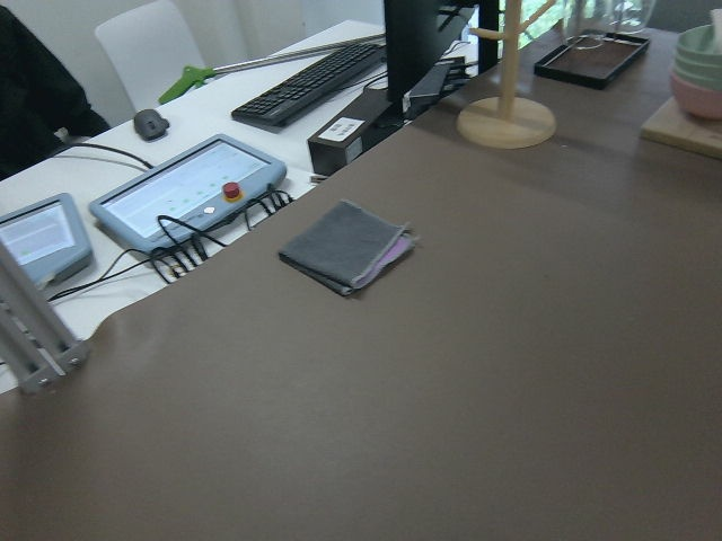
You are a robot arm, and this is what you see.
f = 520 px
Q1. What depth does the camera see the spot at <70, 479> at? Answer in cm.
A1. 45.2 cm from the camera.

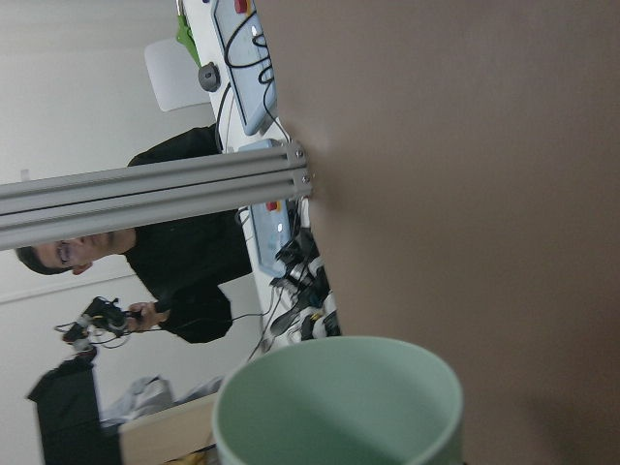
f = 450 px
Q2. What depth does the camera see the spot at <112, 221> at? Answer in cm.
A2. 47.7 cm from the camera.

